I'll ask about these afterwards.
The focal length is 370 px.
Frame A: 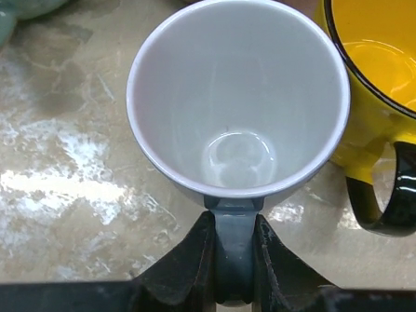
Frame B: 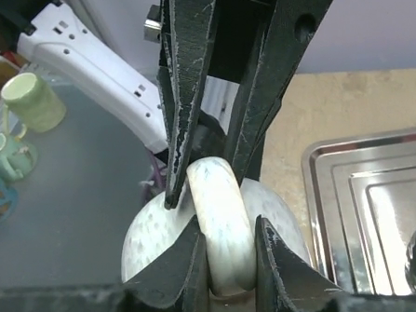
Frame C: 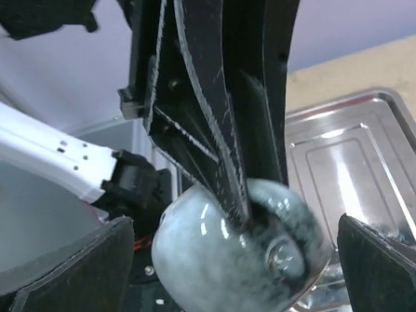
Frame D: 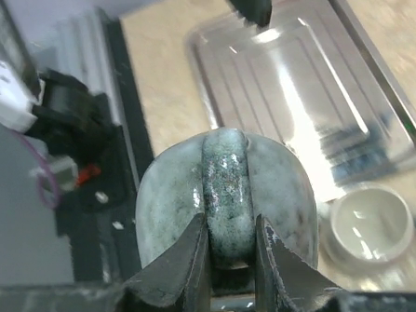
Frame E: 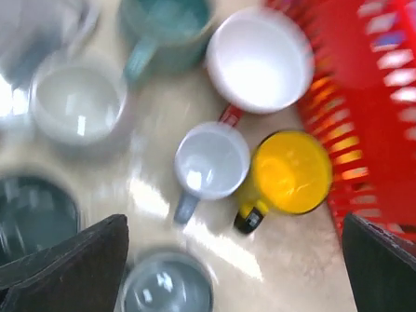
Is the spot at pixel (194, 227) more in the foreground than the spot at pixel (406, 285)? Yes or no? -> No.
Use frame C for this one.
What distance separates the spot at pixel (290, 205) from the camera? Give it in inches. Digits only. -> 6.3
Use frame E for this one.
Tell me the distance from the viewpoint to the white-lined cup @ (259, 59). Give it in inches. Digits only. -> 16.9
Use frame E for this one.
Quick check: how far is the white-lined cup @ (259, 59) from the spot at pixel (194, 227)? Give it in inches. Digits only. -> 8.2
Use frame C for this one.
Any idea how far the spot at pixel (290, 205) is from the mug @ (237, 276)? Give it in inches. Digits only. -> 2.0
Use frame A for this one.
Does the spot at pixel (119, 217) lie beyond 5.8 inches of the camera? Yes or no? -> Yes.
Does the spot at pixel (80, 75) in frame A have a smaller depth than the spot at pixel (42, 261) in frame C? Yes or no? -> No.
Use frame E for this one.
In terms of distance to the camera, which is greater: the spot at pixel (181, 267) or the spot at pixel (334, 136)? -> spot at pixel (334, 136)
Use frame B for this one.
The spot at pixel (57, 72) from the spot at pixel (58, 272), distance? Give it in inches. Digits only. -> 12.1
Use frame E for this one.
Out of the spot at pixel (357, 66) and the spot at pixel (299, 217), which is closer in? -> spot at pixel (357, 66)
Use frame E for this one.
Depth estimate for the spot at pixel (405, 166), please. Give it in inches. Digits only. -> 11.6
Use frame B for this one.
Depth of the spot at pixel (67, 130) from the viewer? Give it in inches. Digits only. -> 30.1
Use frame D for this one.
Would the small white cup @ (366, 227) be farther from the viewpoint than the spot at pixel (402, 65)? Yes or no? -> No.
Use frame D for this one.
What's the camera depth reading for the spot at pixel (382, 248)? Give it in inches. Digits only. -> 16.0
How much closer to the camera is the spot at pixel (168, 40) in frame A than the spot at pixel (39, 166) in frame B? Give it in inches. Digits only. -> 23.7
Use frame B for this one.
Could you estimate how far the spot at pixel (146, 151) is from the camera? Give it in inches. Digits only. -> 26.4
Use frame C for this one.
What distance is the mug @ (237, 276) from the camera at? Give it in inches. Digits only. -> 7.2
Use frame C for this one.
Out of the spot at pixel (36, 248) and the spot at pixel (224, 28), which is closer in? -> spot at pixel (224, 28)
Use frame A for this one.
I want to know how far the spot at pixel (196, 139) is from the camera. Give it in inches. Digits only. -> 6.1
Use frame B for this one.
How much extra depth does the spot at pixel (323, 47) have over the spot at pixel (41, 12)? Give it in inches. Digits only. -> 10.1
